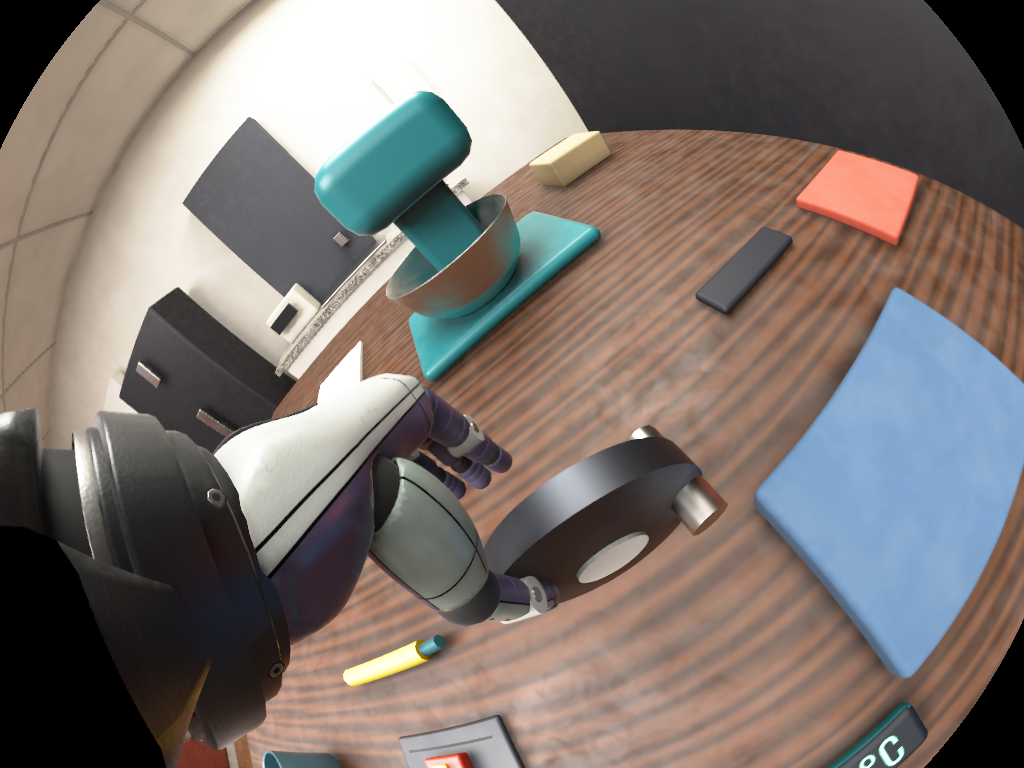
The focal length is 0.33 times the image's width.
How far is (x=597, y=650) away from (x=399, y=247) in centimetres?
189.3

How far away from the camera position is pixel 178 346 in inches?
49.63

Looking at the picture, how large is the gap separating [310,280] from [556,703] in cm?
225.0

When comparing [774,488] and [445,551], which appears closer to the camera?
[445,551]

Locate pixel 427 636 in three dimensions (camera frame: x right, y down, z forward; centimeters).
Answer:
(-9.1, 27.3, 28.9)

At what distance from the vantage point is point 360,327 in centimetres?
103.2

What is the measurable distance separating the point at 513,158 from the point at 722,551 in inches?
95.55

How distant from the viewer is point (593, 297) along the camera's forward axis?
1.468 ft

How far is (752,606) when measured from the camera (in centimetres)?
16.1

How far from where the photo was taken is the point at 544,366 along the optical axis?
1.399ft

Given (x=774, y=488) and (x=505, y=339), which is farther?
(x=505, y=339)

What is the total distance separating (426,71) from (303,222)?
1220mm

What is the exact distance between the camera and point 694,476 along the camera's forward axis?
5.45 inches

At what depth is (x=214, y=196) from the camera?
4.044 feet

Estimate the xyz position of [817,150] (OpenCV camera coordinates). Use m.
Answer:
(0.552, -0.422, 0.326)

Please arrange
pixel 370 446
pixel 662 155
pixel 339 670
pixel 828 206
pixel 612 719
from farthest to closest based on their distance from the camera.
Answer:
pixel 662 155 > pixel 339 670 > pixel 828 206 > pixel 612 719 > pixel 370 446

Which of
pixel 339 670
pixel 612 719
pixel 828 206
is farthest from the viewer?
pixel 339 670

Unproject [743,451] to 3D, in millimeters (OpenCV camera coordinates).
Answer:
(191, 56, 231)

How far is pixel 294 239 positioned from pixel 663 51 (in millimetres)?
2024

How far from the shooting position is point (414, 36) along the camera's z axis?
1.244 meters

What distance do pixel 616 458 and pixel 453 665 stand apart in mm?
301

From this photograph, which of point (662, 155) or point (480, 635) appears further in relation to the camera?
point (662, 155)

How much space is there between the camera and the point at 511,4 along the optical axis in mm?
633
